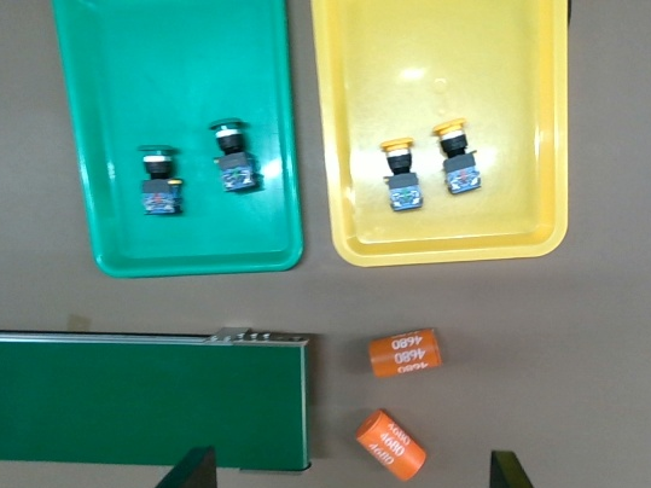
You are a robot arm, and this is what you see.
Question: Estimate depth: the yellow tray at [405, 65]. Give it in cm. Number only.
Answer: 52.4

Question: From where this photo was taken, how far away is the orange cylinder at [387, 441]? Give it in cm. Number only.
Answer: 56.6

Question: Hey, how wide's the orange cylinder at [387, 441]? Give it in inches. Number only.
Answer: 1.8

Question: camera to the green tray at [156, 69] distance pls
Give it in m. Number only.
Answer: 0.536

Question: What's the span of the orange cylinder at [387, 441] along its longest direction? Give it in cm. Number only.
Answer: 8.9

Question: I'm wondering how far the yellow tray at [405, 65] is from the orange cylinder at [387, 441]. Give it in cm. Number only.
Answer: 43.8

